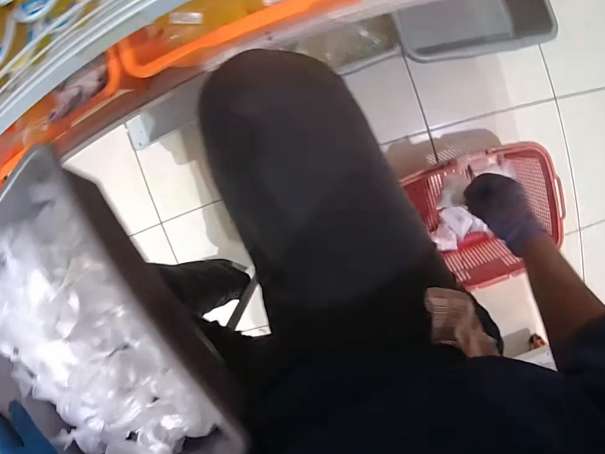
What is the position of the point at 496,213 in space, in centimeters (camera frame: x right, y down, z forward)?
(29.9, -2.4, 53.4)

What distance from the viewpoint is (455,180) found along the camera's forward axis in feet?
2.10

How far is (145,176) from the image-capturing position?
1019 millimetres

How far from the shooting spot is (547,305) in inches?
17.14

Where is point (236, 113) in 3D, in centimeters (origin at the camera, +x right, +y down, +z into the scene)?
(-6.6, -11.3, 36.4)

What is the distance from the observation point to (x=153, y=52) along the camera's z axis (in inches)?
15.83

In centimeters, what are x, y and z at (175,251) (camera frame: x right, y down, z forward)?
(-37.2, 6.8, 106.4)

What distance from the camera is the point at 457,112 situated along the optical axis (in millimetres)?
883

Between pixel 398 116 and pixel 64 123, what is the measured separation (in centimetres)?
75.2

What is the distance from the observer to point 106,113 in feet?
1.56

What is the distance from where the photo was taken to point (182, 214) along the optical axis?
1025mm

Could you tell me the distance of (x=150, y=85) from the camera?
0.49m

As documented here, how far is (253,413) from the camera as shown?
43.1 centimetres
